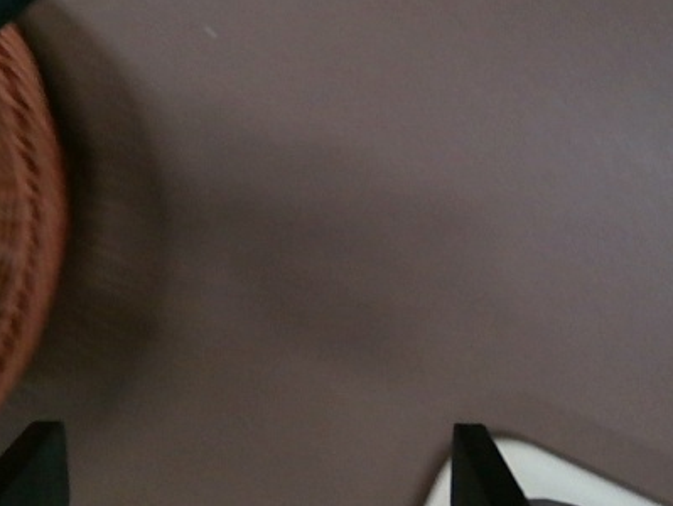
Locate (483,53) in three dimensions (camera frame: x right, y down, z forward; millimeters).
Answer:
(67, -91, 297)

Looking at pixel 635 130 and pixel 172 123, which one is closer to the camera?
pixel 635 130

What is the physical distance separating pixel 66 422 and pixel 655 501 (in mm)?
301

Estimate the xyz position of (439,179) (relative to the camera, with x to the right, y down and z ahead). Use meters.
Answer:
(0.048, -0.035, 0.308)

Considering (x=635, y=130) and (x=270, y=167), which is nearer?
(x=635, y=130)

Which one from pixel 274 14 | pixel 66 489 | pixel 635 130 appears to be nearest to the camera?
pixel 66 489

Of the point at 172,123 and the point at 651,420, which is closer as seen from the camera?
the point at 651,420

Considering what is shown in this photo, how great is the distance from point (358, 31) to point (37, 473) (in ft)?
0.79

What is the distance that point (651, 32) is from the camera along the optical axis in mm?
283

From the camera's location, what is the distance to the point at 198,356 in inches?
13.49

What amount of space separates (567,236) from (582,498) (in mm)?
121

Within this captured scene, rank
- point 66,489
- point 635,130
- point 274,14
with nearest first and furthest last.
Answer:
point 66,489 < point 635,130 < point 274,14

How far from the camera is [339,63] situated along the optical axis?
309mm

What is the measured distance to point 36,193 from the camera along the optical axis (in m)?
0.28

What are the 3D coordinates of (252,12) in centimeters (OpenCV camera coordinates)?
(-4.1, -11.8, 31.4)

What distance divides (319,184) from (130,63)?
11.7 cm

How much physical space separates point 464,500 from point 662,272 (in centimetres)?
20.1

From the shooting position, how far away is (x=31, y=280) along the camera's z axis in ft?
0.95

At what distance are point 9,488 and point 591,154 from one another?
0.858 ft

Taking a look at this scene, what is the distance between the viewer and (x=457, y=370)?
318 mm

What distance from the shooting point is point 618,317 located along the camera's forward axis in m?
0.30

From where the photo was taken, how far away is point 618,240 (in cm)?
29.7

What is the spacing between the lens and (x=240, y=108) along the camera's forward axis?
321mm
